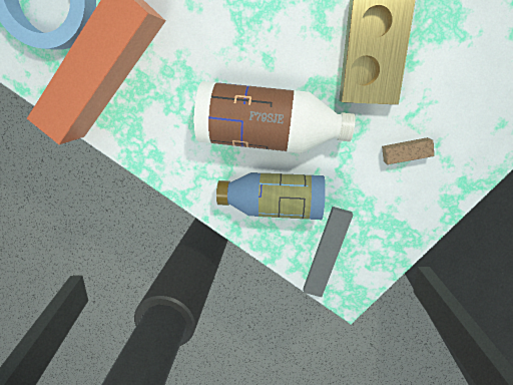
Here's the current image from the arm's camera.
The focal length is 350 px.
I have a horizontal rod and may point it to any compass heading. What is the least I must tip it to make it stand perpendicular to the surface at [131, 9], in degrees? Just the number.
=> 90
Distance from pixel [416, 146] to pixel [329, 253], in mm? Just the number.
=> 166
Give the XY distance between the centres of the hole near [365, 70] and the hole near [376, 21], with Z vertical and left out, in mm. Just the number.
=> 47
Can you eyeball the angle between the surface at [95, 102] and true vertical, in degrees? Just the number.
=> 0
